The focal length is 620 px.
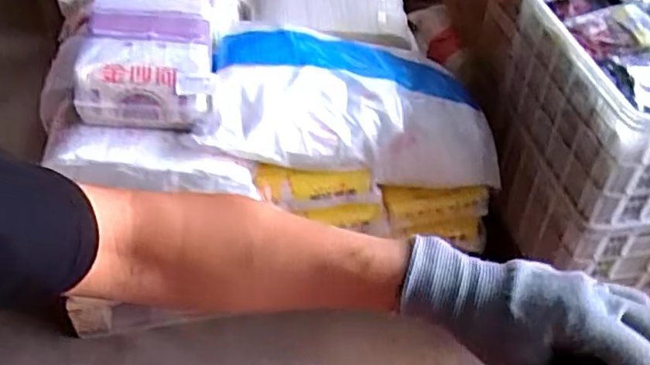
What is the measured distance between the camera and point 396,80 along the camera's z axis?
4.772 feet

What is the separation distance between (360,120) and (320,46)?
0.682 feet

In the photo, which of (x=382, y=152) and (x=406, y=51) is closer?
(x=382, y=152)

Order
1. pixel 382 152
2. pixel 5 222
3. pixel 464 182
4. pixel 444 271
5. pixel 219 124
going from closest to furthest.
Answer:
pixel 5 222 < pixel 444 271 < pixel 219 124 < pixel 382 152 < pixel 464 182

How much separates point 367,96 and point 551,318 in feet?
3.648

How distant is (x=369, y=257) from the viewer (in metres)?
0.360

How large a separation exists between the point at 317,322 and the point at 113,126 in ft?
2.220

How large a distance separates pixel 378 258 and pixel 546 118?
1.223 meters

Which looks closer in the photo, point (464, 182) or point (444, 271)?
point (444, 271)

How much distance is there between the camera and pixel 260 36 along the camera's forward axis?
141.6cm

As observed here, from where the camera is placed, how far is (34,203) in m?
0.298

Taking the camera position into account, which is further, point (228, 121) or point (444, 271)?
point (228, 121)

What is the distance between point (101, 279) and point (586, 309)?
0.270 meters

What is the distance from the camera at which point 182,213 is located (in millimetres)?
363

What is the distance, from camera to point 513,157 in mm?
1623

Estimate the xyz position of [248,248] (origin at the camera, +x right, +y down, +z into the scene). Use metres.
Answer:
(-0.043, 0.038, 0.357)

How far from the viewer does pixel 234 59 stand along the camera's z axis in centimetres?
140.3

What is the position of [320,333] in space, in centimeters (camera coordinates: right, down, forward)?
(-1.0, 37.9, 154.5)

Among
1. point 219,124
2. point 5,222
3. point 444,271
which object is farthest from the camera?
point 219,124

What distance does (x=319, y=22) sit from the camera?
6.443ft

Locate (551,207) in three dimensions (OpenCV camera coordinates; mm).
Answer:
(527, 59, 1421)

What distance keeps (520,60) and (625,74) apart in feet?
1.267

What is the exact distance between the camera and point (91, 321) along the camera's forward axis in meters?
1.576
